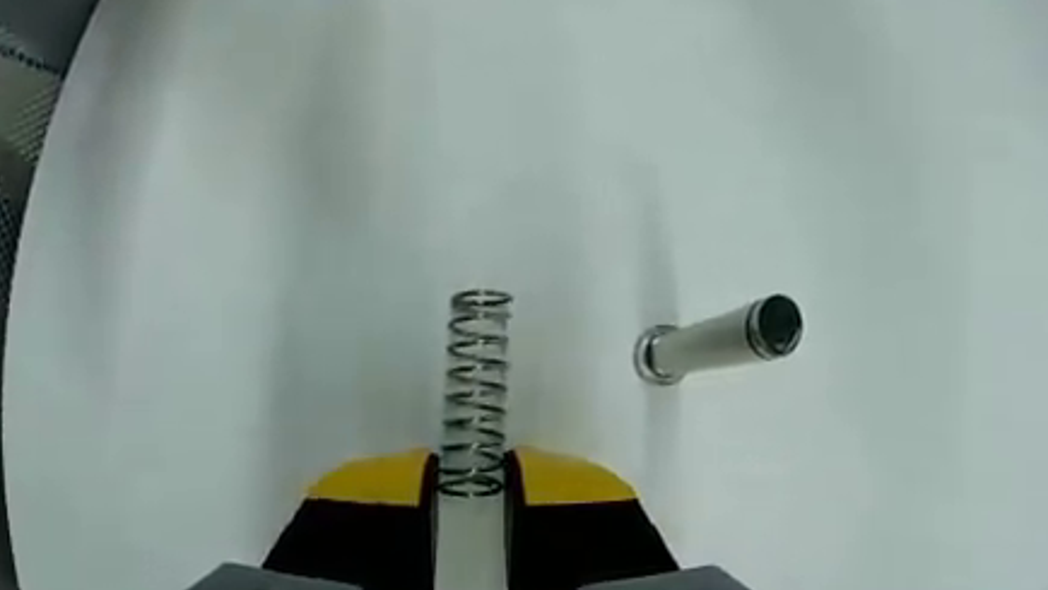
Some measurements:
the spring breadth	0.6 inches
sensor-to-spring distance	5.0 inches
